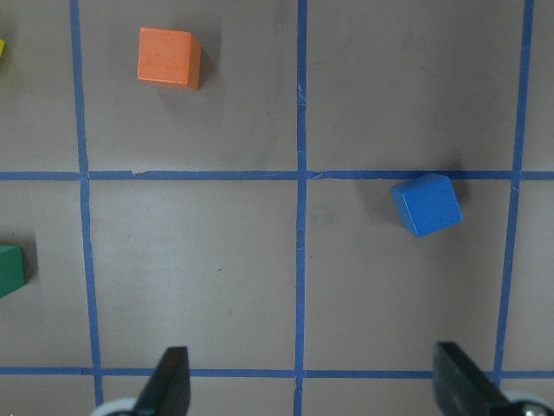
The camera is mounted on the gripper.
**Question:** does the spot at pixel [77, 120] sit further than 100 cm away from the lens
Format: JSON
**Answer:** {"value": false}

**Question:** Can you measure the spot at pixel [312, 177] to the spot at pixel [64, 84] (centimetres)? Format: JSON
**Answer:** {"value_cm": 29.0}

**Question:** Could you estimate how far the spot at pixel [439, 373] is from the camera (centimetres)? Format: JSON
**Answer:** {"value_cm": 14.0}

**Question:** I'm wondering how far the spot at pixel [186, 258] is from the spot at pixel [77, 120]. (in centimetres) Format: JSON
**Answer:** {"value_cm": 19.5}

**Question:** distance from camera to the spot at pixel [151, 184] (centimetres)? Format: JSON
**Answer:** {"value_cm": 45.4}

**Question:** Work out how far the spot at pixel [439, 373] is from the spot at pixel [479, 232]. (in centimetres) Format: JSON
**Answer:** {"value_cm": 35.9}

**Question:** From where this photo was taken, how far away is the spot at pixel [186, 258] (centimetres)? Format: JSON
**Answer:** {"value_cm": 46.5}

